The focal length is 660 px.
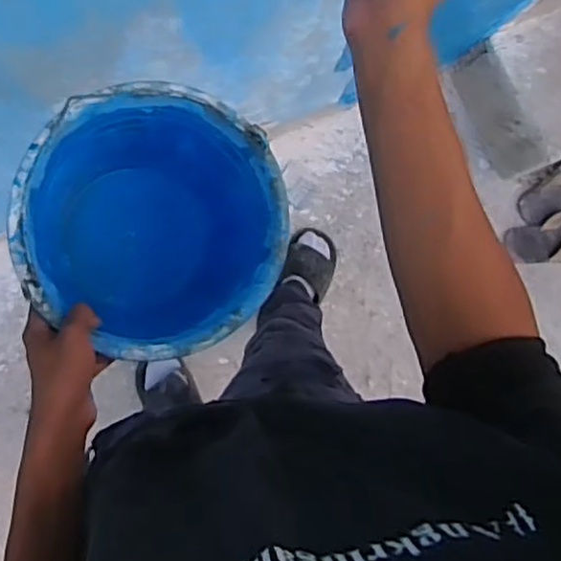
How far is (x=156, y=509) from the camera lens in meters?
0.412

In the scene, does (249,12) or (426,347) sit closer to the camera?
(426,347)

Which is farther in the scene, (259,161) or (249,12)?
(249,12)

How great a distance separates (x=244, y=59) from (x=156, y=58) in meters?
0.194

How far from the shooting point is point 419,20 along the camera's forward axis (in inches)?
17.98

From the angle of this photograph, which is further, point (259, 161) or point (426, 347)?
point (259, 161)

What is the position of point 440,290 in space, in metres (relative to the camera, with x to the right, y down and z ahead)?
(0.104, 0.002, 0.484)

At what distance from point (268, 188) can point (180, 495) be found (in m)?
0.306

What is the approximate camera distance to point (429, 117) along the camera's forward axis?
1.545ft

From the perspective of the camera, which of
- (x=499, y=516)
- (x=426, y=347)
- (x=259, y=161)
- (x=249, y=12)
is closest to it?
(x=499, y=516)

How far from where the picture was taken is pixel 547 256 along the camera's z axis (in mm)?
1686

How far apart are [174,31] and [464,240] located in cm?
45.2

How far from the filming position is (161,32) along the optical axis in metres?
0.737

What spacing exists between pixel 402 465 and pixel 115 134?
39.4 centimetres

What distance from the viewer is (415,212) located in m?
0.481

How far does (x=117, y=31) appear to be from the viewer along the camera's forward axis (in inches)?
27.13

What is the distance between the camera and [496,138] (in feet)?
5.239

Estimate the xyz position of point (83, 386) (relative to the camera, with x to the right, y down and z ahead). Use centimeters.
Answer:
(-16.0, 8.3, 53.2)

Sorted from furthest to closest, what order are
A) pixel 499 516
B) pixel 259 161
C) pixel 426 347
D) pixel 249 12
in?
1. pixel 249 12
2. pixel 259 161
3. pixel 426 347
4. pixel 499 516

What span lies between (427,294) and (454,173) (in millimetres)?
85

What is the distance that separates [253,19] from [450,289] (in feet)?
1.670

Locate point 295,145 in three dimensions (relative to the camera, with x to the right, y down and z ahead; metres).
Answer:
(0.031, -0.332, 1.603)

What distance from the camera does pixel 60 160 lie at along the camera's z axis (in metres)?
0.614
